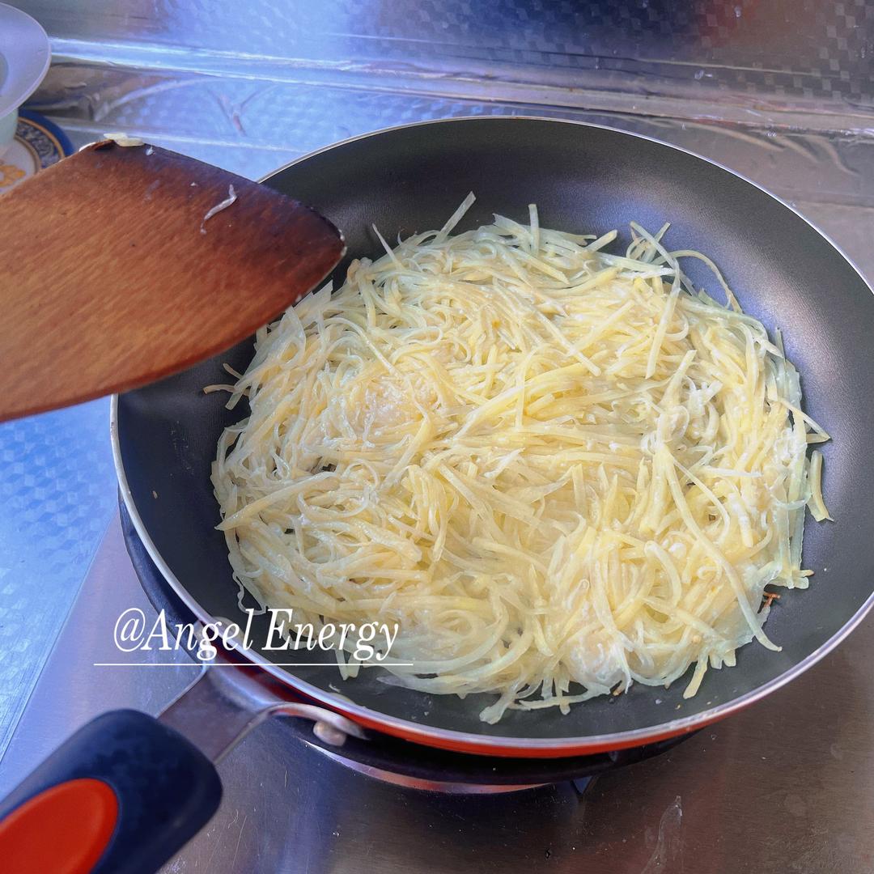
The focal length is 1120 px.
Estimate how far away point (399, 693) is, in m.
0.337
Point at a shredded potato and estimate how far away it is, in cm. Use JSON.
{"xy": [523, 467], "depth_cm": 37.2}
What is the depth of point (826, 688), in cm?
36.6
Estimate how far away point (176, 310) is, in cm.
33.2
